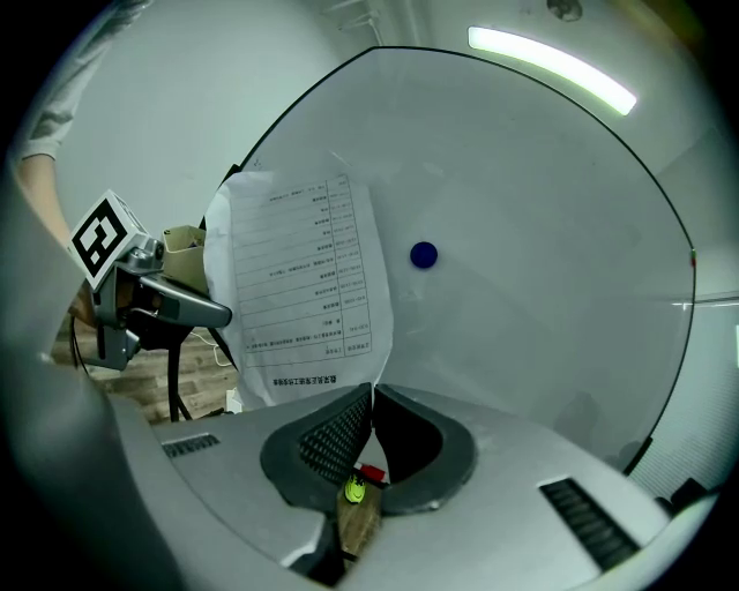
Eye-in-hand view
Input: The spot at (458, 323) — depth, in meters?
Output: About 0.185 meters.
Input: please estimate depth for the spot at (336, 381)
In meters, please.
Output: Around 0.196 meters.
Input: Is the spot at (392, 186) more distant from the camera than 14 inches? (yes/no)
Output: no
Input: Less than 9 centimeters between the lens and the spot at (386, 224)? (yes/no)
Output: no
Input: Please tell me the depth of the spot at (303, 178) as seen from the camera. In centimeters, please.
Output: Around 23.6 centimeters.
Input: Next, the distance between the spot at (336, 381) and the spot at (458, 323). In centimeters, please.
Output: About 15.9 centimeters apart.
